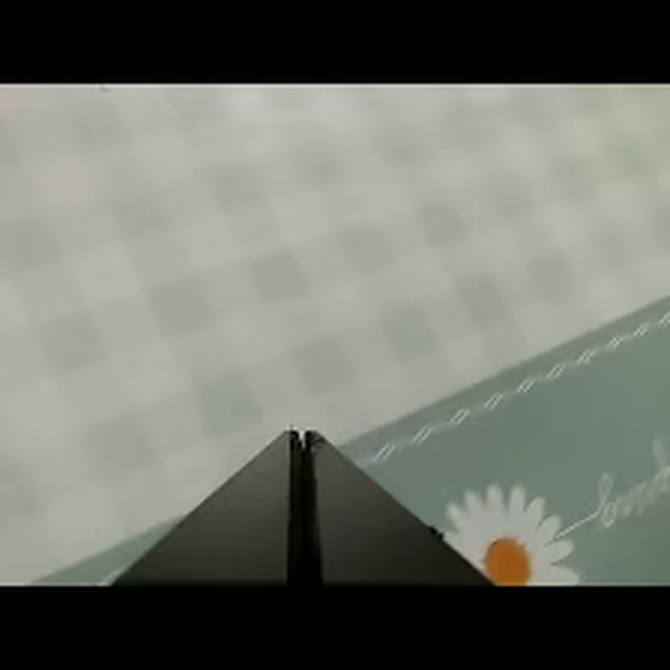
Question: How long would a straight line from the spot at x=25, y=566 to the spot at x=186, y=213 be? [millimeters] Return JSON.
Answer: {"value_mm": 252}

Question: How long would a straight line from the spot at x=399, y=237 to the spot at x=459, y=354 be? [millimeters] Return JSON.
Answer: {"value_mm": 102}

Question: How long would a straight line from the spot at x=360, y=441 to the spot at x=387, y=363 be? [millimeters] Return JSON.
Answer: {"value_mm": 63}

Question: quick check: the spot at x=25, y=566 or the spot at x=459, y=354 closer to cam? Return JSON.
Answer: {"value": "spot at x=25, y=566"}

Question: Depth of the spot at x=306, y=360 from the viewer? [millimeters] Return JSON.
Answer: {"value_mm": 508}

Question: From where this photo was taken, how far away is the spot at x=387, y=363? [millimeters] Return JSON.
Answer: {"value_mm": 526}

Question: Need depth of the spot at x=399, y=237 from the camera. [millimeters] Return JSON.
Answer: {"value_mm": 562}

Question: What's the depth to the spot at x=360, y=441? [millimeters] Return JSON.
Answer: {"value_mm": 502}

